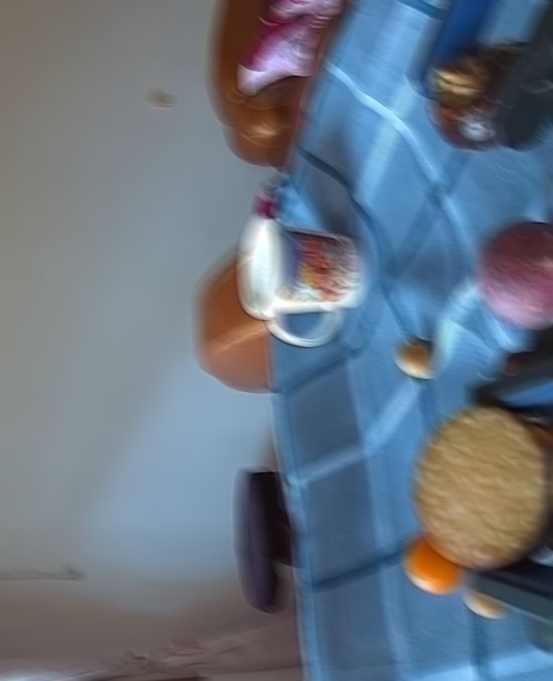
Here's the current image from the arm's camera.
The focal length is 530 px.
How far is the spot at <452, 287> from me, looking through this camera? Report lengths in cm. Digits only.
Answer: 32.9
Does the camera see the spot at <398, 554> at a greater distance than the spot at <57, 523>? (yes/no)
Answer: no
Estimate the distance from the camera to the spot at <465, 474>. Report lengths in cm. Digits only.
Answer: 10.2
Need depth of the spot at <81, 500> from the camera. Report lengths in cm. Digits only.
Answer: 236.0
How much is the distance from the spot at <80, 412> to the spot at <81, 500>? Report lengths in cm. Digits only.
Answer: 41.8
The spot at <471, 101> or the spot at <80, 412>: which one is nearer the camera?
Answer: spot at <471, 101>
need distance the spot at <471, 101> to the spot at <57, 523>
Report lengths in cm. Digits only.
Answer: 261.2
